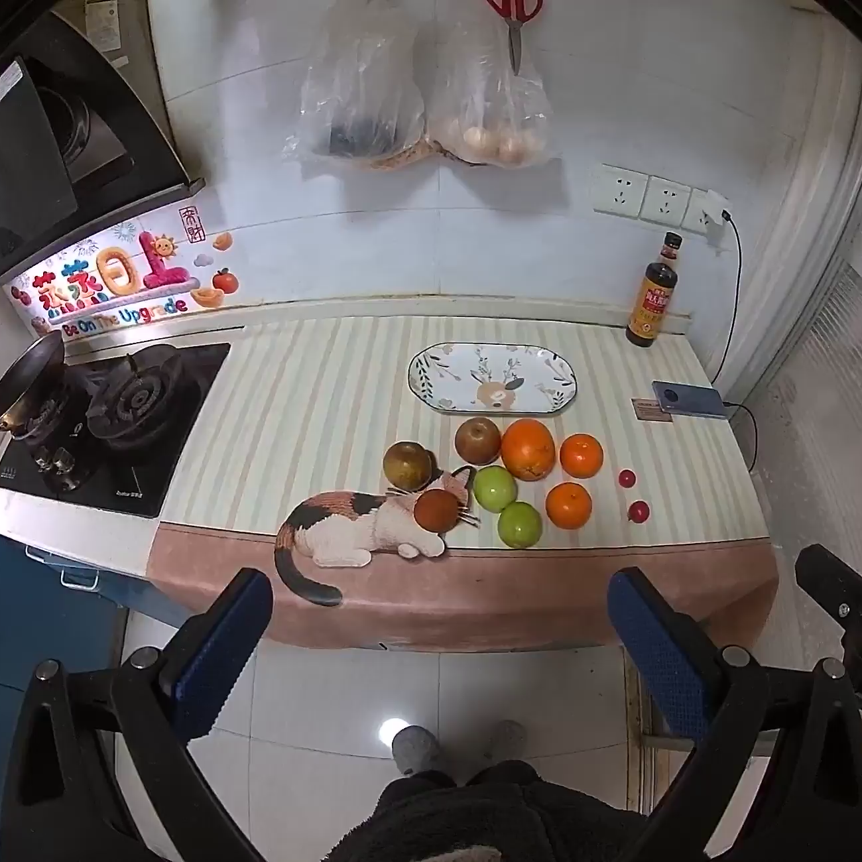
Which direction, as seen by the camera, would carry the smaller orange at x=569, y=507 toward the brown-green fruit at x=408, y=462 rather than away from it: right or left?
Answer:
left
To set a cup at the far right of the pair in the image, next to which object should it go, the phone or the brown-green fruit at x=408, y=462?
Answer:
the phone
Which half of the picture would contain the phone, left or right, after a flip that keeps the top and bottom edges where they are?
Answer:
left
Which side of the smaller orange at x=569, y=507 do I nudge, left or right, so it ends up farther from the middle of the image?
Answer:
left
